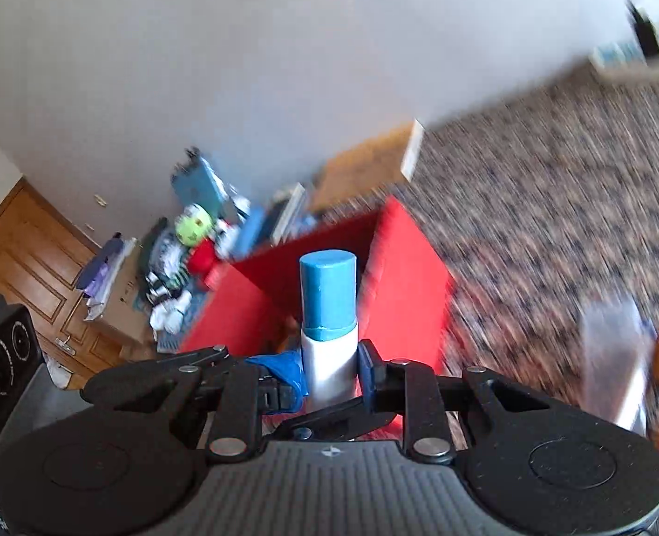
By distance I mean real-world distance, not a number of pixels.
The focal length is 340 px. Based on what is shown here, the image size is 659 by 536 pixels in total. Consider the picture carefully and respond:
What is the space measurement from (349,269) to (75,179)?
1902 mm

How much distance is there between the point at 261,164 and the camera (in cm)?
92.2

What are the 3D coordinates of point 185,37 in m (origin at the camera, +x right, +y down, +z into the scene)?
(-0.347, -0.550, 0.645)

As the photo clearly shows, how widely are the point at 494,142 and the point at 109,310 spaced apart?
4.202ft

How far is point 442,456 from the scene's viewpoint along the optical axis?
0.175 ft

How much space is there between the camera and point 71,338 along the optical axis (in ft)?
6.412

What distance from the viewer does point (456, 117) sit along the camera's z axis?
1.985 feet

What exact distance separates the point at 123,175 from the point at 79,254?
1365 mm

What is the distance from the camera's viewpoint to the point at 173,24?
617 mm

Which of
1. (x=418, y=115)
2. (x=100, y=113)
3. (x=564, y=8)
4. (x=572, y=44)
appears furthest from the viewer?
(x=100, y=113)

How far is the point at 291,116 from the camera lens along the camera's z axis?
762 millimetres

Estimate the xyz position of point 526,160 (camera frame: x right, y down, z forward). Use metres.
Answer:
(0.273, -0.148, 0.411)

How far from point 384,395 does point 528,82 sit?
0.643 meters

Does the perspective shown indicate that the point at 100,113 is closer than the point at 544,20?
No

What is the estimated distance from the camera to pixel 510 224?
37.0 centimetres

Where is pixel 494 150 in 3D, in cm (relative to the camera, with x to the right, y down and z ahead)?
(25.4, -17.9, 46.9)

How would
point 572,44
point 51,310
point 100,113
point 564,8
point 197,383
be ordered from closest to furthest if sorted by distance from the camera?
point 197,383, point 564,8, point 572,44, point 100,113, point 51,310

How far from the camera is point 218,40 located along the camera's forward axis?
63.7cm

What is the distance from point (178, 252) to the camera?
1049mm

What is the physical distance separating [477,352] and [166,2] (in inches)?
35.89

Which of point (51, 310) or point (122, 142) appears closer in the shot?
point (122, 142)

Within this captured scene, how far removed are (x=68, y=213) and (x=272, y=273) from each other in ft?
7.115

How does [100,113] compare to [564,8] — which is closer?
[564,8]
